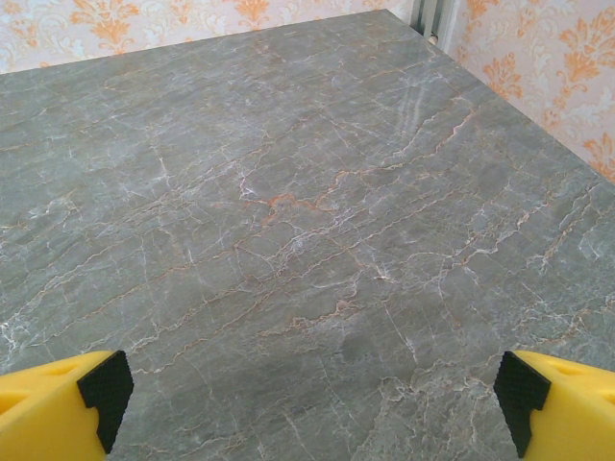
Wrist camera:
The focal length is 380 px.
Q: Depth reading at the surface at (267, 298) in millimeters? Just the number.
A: 191
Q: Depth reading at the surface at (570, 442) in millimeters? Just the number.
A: 69
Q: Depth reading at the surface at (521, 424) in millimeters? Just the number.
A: 83
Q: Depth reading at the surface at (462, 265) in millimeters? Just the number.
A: 201
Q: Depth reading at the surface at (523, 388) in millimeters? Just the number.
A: 83
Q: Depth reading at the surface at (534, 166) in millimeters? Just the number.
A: 251
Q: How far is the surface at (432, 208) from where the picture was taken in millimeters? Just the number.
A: 228
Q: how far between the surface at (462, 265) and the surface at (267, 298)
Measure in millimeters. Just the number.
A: 105
